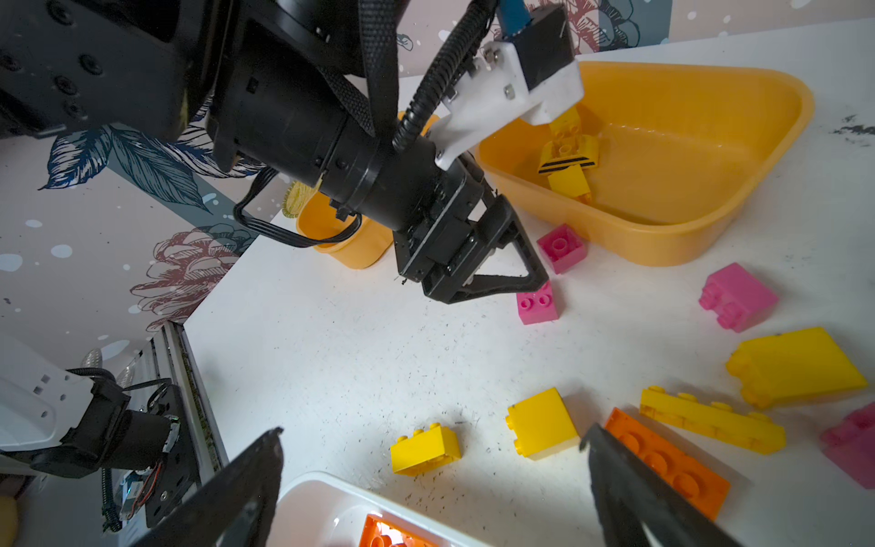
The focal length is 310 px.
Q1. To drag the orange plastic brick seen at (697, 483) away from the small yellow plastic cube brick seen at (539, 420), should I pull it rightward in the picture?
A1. Yes

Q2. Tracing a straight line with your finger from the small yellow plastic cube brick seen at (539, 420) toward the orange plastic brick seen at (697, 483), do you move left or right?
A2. Right

